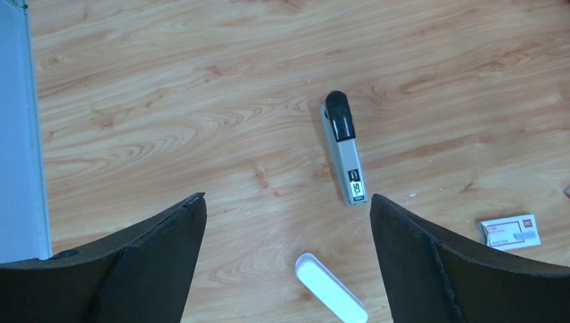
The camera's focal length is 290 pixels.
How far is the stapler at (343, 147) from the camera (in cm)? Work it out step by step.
Physical size ≈ 14.3 cm
Edges: (330, 92), (358, 203)
Size in pixels = √((358 − 330)² + (203 − 92)²) = 114 px
Depth = focal length × physical size / size in pixels = 290 × 14.3 / 114 = 36.4 cm
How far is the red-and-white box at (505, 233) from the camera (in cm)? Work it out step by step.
Physical size ≈ 6.7 cm
Edges: (481, 237), (537, 229)
Size in pixels = √((537 − 481)² + (237 − 229)²) = 57 px
Depth = focal length × physical size / size in pixels = 290 × 6.7 / 57 = 34.1 cm
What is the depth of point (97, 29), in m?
0.472
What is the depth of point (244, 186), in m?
0.414
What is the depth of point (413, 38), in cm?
42.9
